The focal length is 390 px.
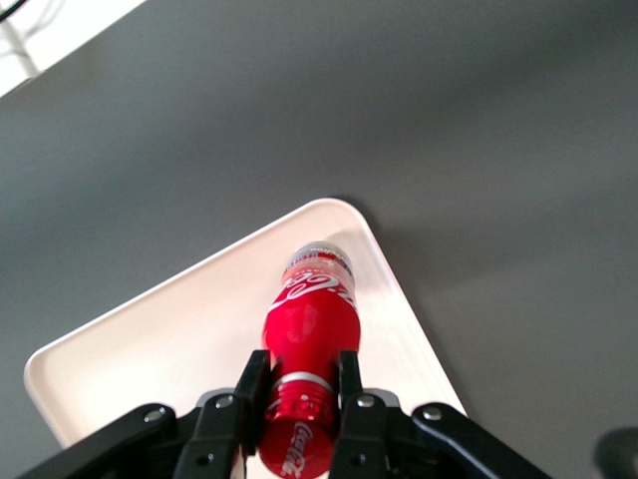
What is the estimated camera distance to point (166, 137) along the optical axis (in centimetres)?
32.6

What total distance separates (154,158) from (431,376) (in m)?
0.303

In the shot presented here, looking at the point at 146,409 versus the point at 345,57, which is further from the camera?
the point at 345,57

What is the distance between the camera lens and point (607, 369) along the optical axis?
0.310 meters

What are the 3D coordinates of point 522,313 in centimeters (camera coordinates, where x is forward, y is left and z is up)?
(31.1, -16.2, -6.0)

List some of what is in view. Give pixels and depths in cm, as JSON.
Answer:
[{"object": "smooth cream tray", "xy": [179, 340], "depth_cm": 35.2}, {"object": "bottle", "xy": [308, 329], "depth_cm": 15.3}]

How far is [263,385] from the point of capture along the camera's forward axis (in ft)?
0.429

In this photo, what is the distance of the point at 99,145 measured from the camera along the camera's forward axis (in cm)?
33.5

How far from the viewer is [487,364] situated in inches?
12.65

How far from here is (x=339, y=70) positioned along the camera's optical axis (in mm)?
300

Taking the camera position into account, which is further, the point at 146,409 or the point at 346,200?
the point at 346,200

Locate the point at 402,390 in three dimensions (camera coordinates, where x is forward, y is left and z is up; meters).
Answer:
(0.333, -0.068, -0.131)

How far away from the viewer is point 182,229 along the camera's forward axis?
1.104 ft

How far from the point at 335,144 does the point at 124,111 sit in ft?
0.606

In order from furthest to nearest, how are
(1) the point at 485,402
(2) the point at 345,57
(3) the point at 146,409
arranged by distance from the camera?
(1) the point at 485,402 → (2) the point at 345,57 → (3) the point at 146,409

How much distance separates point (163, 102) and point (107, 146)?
0.066 m

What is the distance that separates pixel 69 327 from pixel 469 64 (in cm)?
42.3

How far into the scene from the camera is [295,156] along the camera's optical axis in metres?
0.315
